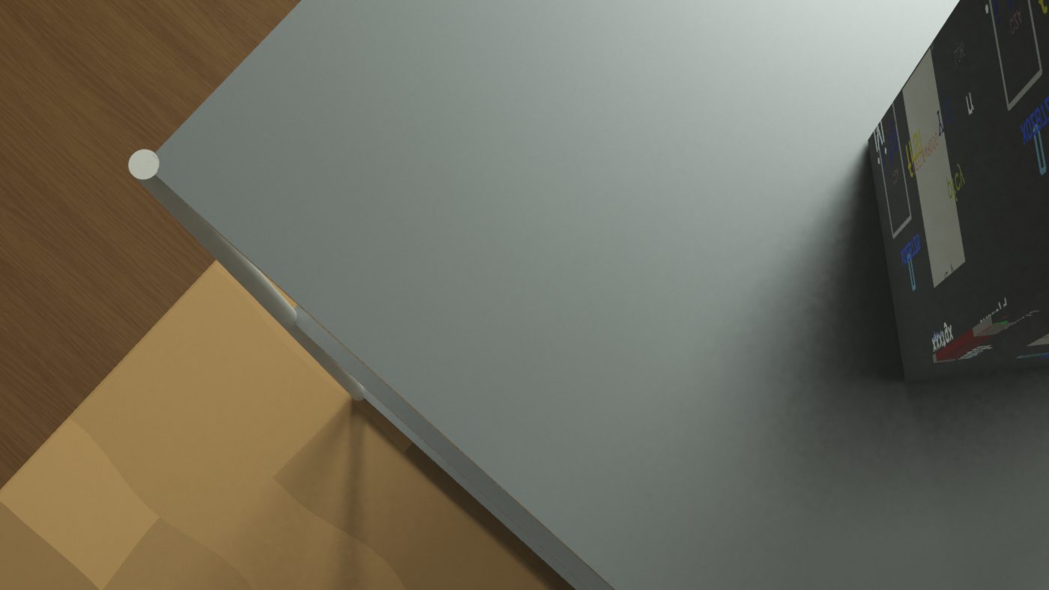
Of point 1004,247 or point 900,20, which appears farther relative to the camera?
point 900,20

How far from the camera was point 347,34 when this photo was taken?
46.2 centimetres

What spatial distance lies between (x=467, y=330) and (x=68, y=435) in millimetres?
555

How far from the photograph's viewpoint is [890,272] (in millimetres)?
443

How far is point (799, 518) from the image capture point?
0.435 m

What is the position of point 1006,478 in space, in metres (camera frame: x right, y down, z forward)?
(0.124, 0.047, 0.436)

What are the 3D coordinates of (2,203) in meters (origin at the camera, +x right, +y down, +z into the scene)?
(-0.560, -0.099, 1.821)

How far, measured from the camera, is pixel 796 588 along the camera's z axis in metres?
0.432

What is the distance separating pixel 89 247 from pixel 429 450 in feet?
3.235

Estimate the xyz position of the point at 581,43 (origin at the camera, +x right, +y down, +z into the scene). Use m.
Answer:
(0.016, -0.068, 0.460)

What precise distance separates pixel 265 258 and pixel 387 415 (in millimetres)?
484

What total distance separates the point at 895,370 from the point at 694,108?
0.087 m

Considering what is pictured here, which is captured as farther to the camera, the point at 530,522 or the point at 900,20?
the point at 530,522

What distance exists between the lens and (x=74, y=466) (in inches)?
36.99

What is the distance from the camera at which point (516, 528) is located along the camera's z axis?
91.6 cm

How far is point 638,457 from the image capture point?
1.441 feet

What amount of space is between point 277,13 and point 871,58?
1.463 m

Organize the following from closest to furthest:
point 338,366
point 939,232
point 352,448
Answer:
point 939,232, point 338,366, point 352,448

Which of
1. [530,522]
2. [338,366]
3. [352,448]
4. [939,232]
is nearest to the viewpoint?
[939,232]

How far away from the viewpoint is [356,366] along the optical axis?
2.262ft

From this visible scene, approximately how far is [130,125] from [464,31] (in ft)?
4.714

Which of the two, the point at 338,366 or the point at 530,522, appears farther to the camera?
the point at 338,366

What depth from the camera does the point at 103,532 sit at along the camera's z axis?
0.933 m
